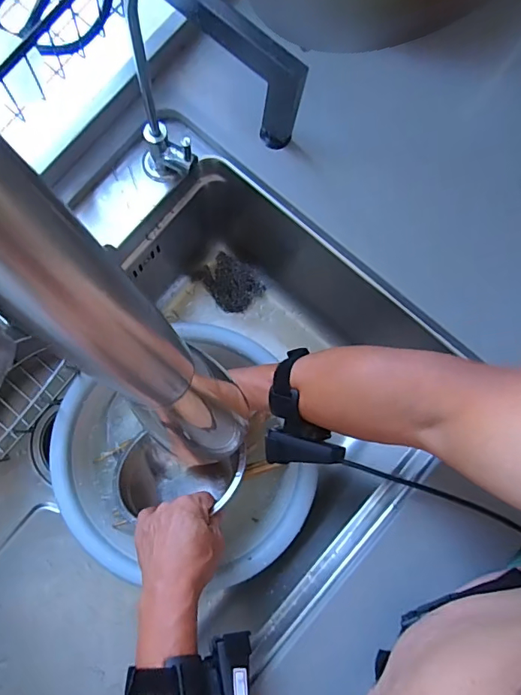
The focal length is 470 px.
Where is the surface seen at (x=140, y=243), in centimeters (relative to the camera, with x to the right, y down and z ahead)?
(-13.4, -11.4, 51.4)

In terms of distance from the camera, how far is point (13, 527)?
62.8 centimetres

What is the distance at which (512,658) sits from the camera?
0.282 meters

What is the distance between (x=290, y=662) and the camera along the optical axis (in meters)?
0.435

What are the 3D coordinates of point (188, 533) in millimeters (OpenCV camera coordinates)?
(-70, 180, 434)

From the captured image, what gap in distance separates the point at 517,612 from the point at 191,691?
0.247m

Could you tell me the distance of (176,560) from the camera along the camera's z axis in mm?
414

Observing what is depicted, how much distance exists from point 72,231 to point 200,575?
386mm

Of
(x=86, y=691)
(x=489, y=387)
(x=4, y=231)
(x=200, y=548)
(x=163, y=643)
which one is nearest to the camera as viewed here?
(x=4, y=231)

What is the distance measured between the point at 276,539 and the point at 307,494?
0.213ft

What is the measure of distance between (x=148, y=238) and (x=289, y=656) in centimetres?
45.6

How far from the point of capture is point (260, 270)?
693 millimetres

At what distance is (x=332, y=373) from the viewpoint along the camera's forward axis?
39.6cm

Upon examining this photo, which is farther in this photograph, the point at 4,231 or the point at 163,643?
the point at 163,643

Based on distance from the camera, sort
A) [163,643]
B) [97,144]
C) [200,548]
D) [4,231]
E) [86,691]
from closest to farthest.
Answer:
1. [4,231]
2. [163,643]
3. [200,548]
4. [97,144]
5. [86,691]

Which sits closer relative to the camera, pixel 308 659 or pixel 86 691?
pixel 308 659

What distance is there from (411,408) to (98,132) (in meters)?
0.399

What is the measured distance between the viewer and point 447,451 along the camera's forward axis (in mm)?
325

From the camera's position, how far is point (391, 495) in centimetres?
48.1

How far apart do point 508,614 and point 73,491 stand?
0.453 meters

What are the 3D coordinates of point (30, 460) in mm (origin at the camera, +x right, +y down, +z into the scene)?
(-335, 165, 643)

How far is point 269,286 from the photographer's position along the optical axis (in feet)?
2.298

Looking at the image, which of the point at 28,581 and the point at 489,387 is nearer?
the point at 489,387
